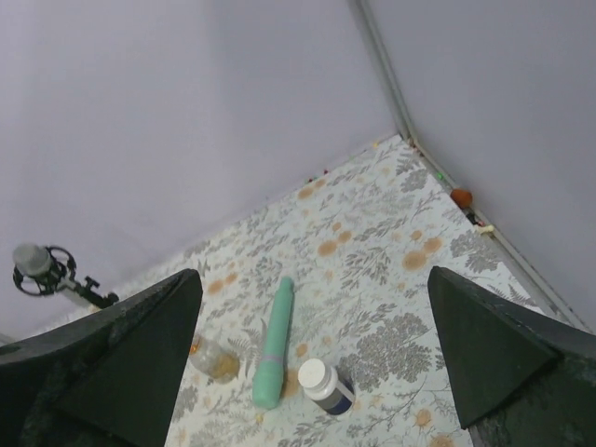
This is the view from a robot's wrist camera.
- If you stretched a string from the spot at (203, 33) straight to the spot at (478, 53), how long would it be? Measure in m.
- 0.517 m
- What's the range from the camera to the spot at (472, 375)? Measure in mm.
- 107 mm
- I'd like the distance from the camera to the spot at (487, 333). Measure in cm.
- 9.7 cm
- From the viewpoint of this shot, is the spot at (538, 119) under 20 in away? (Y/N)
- Y
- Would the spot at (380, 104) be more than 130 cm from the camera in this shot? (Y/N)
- N
